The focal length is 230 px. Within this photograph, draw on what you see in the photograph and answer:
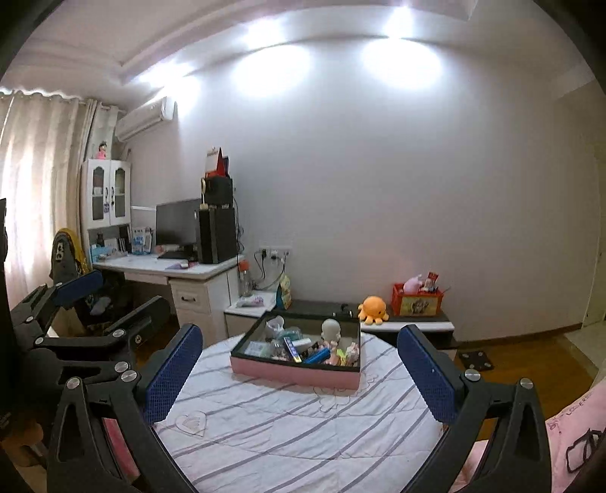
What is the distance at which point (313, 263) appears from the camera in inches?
64.11

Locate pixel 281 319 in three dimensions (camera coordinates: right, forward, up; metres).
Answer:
(-0.045, 0.622, -0.163)

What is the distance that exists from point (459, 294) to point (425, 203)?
2.357 ft

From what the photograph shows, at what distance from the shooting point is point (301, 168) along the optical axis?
1523 millimetres

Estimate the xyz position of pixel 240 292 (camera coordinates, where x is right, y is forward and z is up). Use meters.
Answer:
(-0.415, 1.645, -0.239)

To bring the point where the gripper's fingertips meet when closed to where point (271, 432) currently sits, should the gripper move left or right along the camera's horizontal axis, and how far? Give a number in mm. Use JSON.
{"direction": "left", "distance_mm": 44}

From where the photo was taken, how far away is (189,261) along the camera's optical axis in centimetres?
152.7

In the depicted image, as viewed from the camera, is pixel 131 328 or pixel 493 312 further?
pixel 493 312

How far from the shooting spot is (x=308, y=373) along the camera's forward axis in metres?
0.426

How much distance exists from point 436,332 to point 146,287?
8.721 ft

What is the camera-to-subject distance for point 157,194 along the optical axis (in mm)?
1864

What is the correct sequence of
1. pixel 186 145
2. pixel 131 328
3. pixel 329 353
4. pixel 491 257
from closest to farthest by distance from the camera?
pixel 131 328 → pixel 329 353 → pixel 491 257 → pixel 186 145

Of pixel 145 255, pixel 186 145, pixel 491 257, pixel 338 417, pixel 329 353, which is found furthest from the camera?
pixel 145 255

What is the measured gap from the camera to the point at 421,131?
1.274 m

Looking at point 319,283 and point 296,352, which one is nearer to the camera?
point 296,352

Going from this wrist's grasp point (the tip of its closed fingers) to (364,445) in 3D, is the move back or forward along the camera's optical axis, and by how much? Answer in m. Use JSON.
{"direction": "forward", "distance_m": 0.138}

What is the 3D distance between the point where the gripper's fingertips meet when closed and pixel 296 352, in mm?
398

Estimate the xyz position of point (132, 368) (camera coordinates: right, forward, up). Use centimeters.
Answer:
(-7.5, 7.8, -4.9)

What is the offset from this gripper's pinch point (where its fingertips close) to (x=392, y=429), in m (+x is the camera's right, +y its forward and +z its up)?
(0.155, 0.160, -0.245)

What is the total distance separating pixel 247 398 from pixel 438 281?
1.524 m

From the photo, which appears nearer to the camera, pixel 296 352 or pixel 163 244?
pixel 296 352

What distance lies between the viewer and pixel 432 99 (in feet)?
3.902

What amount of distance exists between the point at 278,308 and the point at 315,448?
128.6 centimetres

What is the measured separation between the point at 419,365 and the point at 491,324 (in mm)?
2055

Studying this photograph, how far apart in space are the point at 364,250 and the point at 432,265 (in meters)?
0.511

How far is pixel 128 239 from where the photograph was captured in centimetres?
202.0

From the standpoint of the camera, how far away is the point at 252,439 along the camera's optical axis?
288 millimetres
